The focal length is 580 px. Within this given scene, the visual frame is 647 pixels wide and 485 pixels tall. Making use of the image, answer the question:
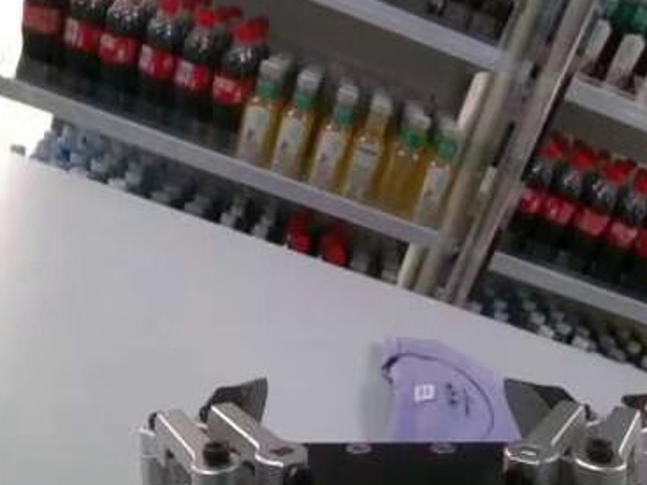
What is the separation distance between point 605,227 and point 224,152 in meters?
0.77

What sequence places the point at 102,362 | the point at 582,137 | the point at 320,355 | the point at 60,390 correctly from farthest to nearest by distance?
the point at 582,137 > the point at 320,355 > the point at 102,362 > the point at 60,390

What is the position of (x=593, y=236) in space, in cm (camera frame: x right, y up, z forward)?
(54.2, 1.2, 113.5)

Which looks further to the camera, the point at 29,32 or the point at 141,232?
the point at 29,32

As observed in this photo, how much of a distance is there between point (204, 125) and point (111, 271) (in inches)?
27.68

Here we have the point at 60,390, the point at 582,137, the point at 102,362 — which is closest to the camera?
the point at 60,390

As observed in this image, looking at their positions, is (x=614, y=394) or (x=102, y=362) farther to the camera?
(x=614, y=394)

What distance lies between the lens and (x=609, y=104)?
1.04 m

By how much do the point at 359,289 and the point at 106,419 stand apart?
0.30 meters

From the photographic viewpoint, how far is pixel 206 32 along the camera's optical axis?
1067 mm

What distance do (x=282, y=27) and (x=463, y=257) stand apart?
2.311ft

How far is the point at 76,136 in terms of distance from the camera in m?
1.34

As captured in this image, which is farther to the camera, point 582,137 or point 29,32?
point 582,137

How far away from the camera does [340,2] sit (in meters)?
1.03

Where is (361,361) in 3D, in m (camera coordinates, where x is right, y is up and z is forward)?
(0.030, -0.094, 0.457)

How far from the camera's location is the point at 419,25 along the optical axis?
3.354ft

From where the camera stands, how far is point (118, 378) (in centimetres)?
35.0

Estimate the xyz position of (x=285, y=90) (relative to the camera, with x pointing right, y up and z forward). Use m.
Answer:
(-0.071, 0.291, 1.122)

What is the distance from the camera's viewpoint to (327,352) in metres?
0.45

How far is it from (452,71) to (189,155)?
677 mm

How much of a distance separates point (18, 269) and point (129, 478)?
7.93 inches

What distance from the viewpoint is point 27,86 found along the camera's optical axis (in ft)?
3.56

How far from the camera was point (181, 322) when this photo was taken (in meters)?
0.42
